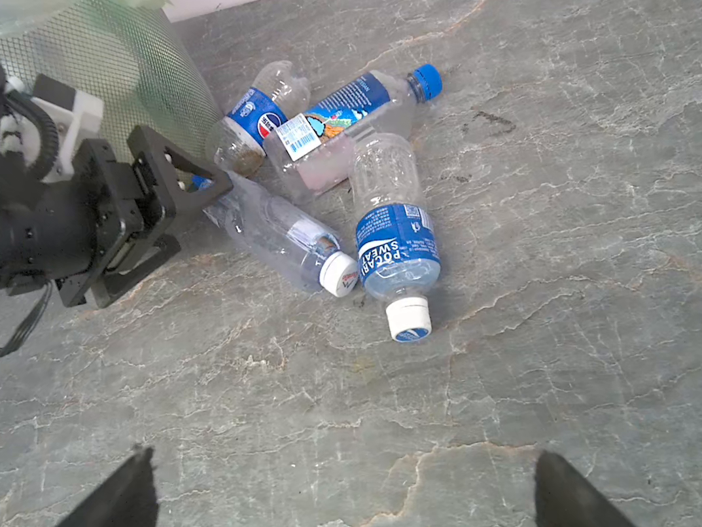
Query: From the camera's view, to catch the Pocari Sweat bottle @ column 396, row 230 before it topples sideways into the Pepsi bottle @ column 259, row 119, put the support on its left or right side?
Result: left
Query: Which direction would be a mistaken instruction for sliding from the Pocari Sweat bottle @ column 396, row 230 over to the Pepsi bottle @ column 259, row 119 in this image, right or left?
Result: right
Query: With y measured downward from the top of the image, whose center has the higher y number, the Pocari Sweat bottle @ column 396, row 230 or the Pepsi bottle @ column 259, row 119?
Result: the Pocari Sweat bottle
